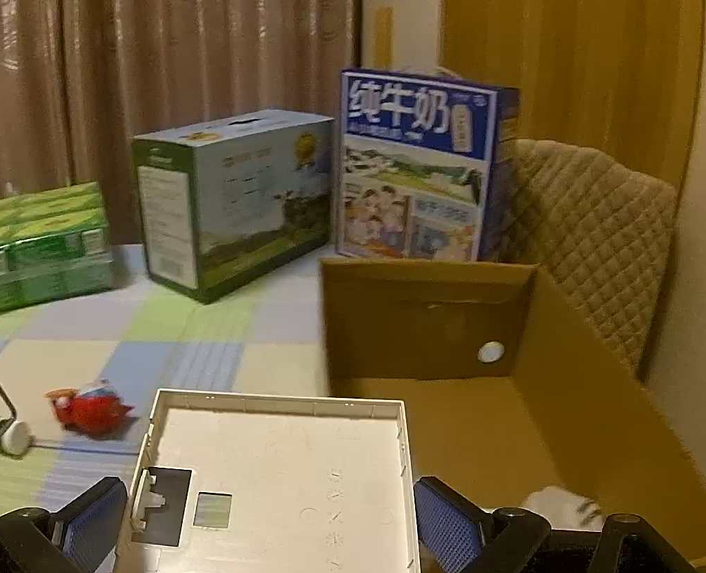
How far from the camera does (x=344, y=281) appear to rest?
46.4cm

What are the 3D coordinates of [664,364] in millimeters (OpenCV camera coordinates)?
(620, 126, 891)

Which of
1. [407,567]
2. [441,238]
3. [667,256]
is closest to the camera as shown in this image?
[407,567]

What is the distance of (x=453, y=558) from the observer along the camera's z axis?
4.02 inches

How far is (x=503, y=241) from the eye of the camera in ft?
2.534

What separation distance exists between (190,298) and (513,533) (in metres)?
0.606

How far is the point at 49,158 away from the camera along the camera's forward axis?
146.7cm

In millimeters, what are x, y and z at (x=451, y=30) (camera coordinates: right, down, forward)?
(154, -375, 692)

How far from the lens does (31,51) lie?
129.5cm

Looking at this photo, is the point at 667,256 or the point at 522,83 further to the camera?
the point at 667,256

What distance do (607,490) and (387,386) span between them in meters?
0.240

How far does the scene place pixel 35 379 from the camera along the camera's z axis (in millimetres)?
470

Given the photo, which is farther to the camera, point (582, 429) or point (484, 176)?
point (484, 176)

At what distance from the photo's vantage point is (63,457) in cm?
38.0

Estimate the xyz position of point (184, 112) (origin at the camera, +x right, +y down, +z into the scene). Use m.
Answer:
(-0.488, -0.541, 1.467)

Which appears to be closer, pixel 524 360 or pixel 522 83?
pixel 524 360

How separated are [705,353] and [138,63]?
1581 millimetres

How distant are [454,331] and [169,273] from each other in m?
0.370

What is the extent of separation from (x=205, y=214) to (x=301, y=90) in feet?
3.439

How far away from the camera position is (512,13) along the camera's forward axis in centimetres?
68.4

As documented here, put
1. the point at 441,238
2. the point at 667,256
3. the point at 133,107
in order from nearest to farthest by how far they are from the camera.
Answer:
the point at 441,238
the point at 667,256
the point at 133,107

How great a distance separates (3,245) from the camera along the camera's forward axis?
1.796 feet

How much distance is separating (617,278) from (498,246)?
25.5 centimetres
